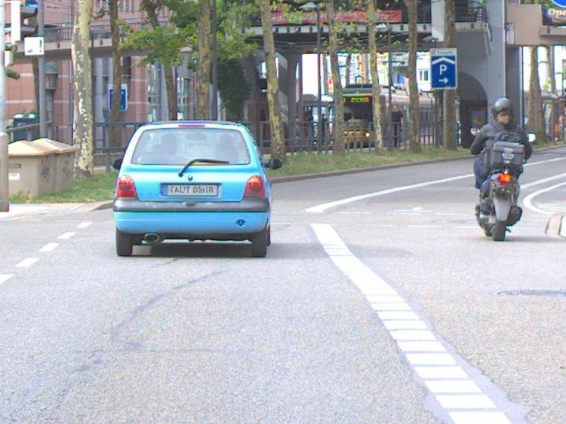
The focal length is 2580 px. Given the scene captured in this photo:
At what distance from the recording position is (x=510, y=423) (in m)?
11.9

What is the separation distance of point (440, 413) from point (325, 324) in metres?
4.67

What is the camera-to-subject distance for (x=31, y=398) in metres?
13.1

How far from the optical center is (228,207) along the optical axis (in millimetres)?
25352

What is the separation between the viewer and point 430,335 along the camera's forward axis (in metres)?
16.2

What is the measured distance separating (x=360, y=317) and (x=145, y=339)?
1.98 meters

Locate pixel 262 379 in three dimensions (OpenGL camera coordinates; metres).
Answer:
(-0.11, -0.90, -13.95)

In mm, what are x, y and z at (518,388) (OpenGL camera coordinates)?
(1228, -915, -13476)

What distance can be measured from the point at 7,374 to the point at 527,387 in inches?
114

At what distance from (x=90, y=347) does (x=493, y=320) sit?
3.13 m

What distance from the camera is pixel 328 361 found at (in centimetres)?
1481

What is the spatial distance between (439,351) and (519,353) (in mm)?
487

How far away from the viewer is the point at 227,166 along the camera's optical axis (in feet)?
83.3

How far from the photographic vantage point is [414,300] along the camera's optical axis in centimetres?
1900

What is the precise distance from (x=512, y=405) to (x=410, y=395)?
2.02ft

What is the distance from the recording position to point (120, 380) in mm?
13915

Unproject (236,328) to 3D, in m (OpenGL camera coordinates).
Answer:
(-0.30, -0.76, -16.87)

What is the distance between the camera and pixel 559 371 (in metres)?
14.3
